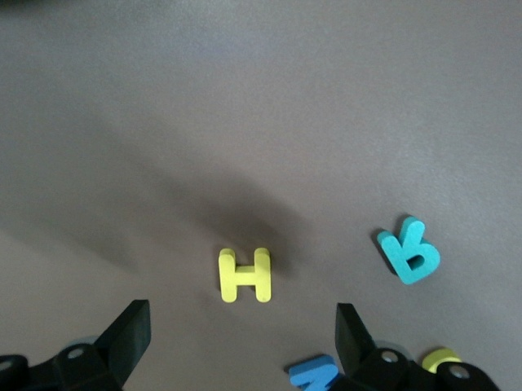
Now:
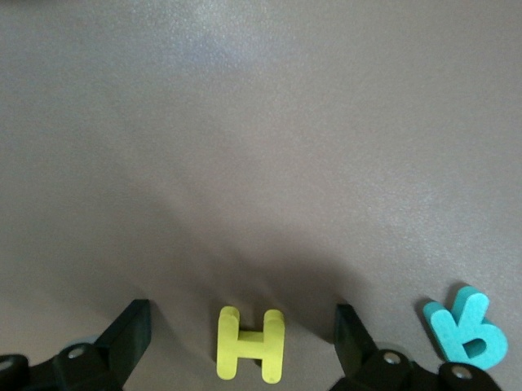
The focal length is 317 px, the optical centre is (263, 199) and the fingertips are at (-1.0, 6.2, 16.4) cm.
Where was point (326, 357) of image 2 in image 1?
[306, 280]
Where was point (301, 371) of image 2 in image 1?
[287, 291]
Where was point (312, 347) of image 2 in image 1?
[294, 273]
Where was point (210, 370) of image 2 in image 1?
[217, 295]
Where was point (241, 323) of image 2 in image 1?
[237, 259]
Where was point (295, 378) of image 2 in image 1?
[283, 297]
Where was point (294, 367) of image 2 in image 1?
[281, 289]
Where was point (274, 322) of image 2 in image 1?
[261, 257]
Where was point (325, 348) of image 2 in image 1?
[305, 272]
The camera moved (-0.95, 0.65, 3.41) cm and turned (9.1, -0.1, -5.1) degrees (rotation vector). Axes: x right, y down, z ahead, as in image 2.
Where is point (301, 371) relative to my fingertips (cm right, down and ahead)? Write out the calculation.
In image 1: (287, 291)
Lens distortion: small
Without the rotation = (287, 291) rotated by (-9.1, 0.1, 5.1) degrees = (278, 351)
Shift in x = 278 - 301 = -23 px
Pixels from centre = 278 - 263 = 15 px
Depth = (focal length * move right - pixels from centre * move ahead) / shift = (317 * (-0.95) - 15 * 3.41) / (-23) = (-301.15 - 51.15) / (-23) = -352.3 / (-23) = 15.3 cm
Right of the camera = (x - centre x) * depth / focal length = (301 - 263) * 15.3 / 317 = 1.8 cm
Down from the camera = (y - centre y) * depth / focal length = (371 - 199) * 15.3 / 317 = 8.3 cm
Offset = (right, down, depth) - fingertips = (1.8, 8.3, 15.3) - (-1.0, 6.2, 16.4) = (2.8, 2.1, -1.1) cm
Between the fingers? no
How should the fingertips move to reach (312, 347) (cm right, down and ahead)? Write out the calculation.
In image 1: (294, 273)
Lens distortion: small
Without the rotation = (294, 273) rotated by (-9.1, 0.1, 5.1) degrees = (287, 331)
Shift in x = 287 - 312 = -25 px
Pixels from centre = 287 - 263 = 24 px
Depth = (focal length * move right - pixels from centre * move ahead) / shift = (317 * (-0.95) - 24 * 3.41) / (-25) = (-301.15 - 81.84) / (-25) = -382.99 / (-25) = 15.3 cm
Right of the camera = (x - centre x) * depth / focal length = (312 - 263) * 15.3 / 317 = 2.4 cm
Down from the camera = (y - centre y) * depth / focal length = (347 - 199) * 15.3 / 317 = 7.1 cm
Offset = (right, down, depth) - fingertips = (2.4, 7.1, 15.3) - (-1.0, 6.2, 16.4) = (3.4, 0.9, -1.1) cm
Between the fingers? maybe
